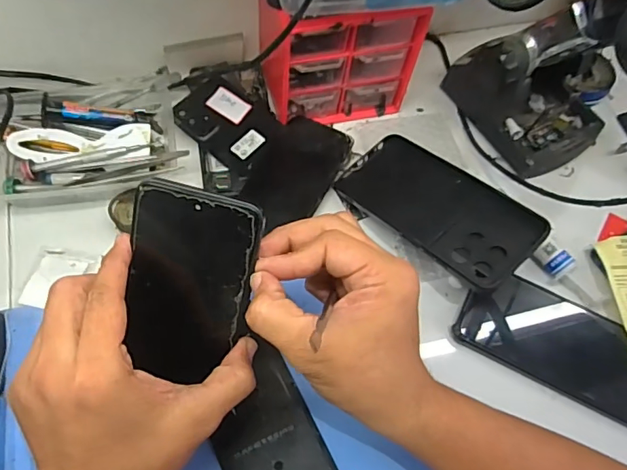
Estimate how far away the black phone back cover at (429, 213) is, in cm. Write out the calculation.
Edge pixels: (365, 154), (525, 261)
Real size ≈ 16.5 cm
Size in the image = √((525 - 365)² + (261 - 154)²) = 192 px
Focal length ≈ 500 px
Distance from the camera = focal length × real size / size in the image = 500 × 16.5 / 192 = 43.0 cm
